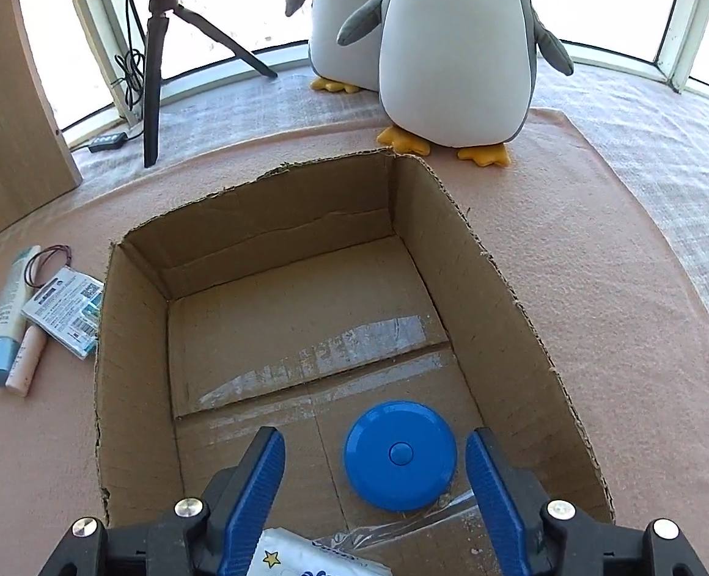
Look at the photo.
Looking at pixel x=157, y=284 and pixel x=120, y=458, the one further back is pixel x=157, y=284.
From the viewpoint of this photo, the blue disc @ x=400, y=454 is 15 centimetres away.
The distance from the camera to the cardboard box @ x=513, y=308 comes out to 13 centimetres.
Measured from the camera, the farther of pixel x=104, y=354 and pixel x=609, y=76 is pixel x=609, y=76.
Pixel x=545, y=387 is at a depth of 12 centimetres.
Measured in 3D, the distance from the blue disc @ x=400, y=454 to the cardboard box @ x=513, y=308 is 8 centimetres.
